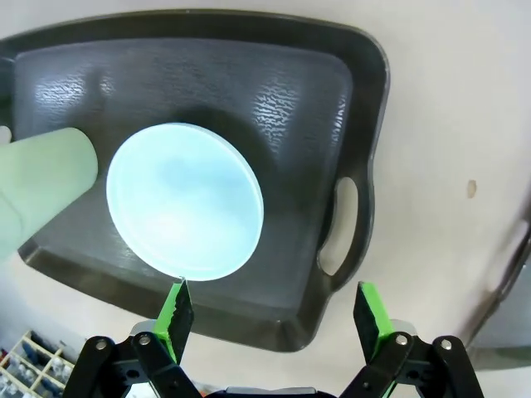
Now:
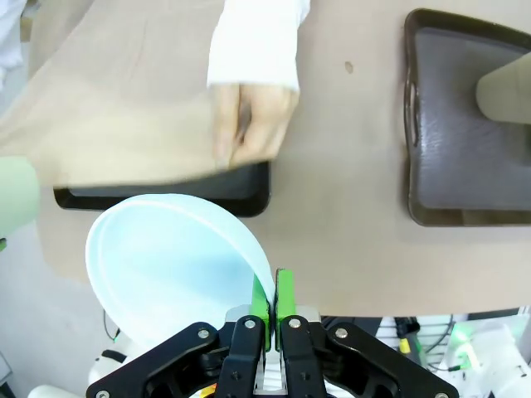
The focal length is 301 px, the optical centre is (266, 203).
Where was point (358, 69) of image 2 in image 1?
[480, 195]
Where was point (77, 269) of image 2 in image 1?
[53, 313]
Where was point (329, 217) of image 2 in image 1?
hidden
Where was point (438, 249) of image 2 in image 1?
hidden
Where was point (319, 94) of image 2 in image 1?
[418, 218]
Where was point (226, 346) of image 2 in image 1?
on the gripper
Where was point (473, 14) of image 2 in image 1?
out of view
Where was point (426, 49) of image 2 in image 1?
out of view
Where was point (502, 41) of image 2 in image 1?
out of view
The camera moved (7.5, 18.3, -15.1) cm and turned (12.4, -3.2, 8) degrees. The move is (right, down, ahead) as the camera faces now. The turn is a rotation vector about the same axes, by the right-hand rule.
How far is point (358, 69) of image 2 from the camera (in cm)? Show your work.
Match in image 1: (480, 195)
Lens distortion: too large to triangulate
Depth by eye ≈ 34.9 cm
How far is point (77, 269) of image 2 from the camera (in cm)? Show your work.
Match in image 1: (53, 313)
Lens distortion: too large to triangulate
Depth by eye ≈ 51.0 cm
